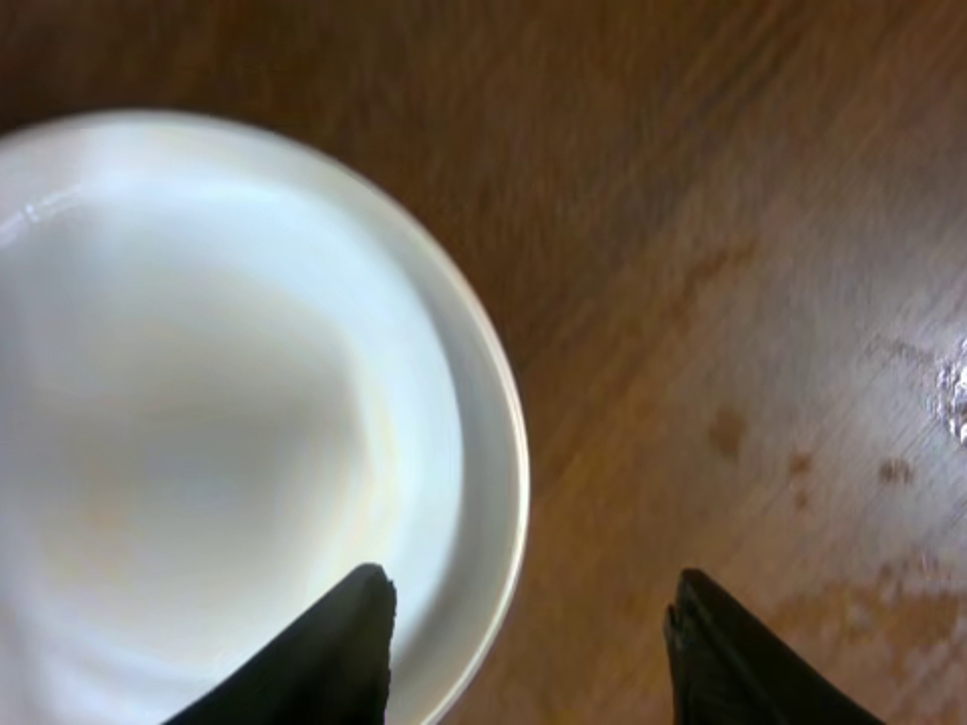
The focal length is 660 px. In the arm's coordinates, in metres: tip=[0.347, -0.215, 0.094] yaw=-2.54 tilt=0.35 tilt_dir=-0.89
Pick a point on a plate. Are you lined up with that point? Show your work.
Plate: pixel (190, 325)
Going straight down, the gripper lands at: (535, 454)
Error right in the image ≈ -0.102 m
Error up in the image ≈ 0.036 m
Image right, in the arm's axes = (cos(yaw), sin(yaw)) = (cos(-2.54), sin(-2.54)) = (-0.824, -0.566)
Image up, in the arm's axes = (-sin(yaw), cos(yaw)) = (0.566, -0.824)
Move = error right × image right + error up × image up = -0.102 × (-0.824, -0.566) + 0.036 × (0.566, -0.824) = (0.104, 0.028) m
Target = tip + move = (0.347, -0.215) + (0.104, 0.028) = (0.451, -0.187) m
Distance to move = √(0.104² + 0.028²) = 0.108 m
Lined up (within 0.02 m)? 0.108 ≥ 0.02, so no
